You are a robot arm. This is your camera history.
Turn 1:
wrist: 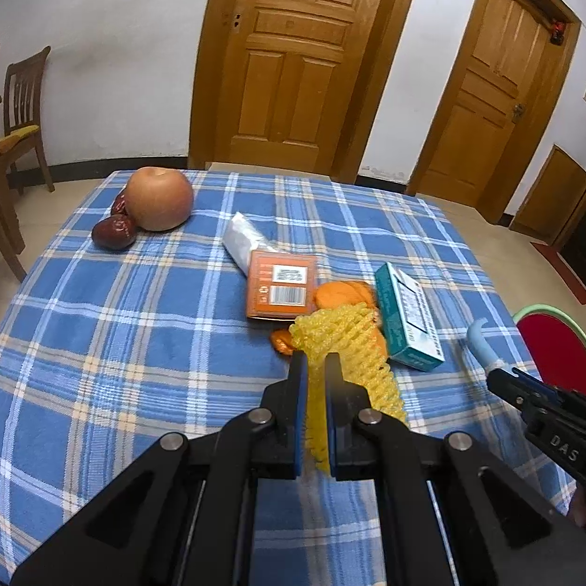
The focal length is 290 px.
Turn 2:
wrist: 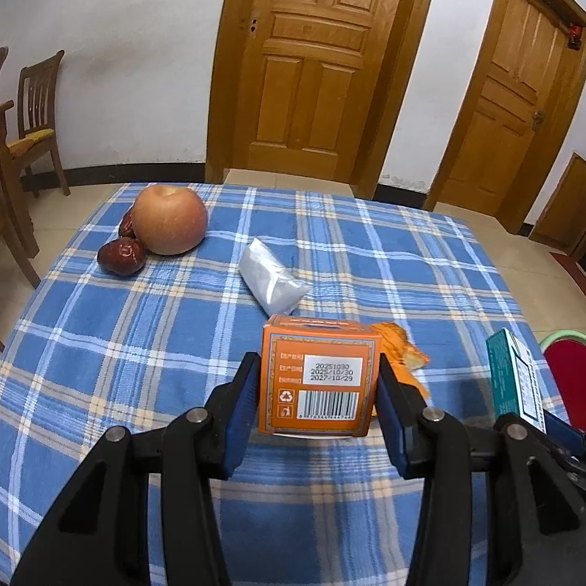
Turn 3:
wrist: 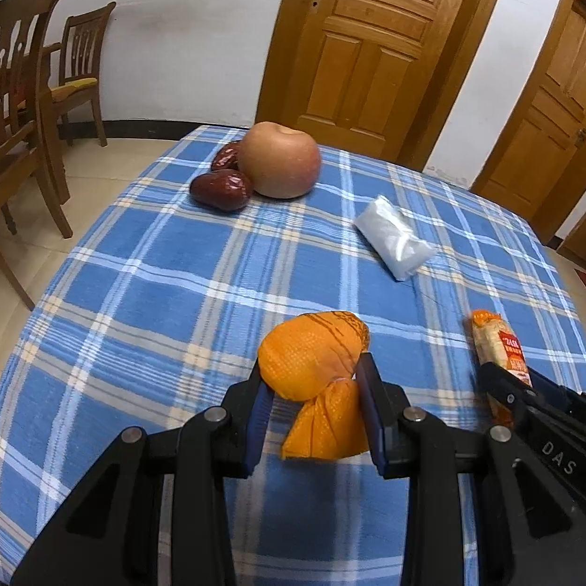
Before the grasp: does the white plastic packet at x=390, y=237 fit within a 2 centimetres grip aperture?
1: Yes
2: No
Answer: 2
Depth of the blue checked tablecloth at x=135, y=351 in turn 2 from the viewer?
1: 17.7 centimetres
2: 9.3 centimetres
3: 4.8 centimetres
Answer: 1
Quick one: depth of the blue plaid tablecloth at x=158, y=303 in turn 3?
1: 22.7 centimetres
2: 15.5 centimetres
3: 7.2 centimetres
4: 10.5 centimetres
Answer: 2
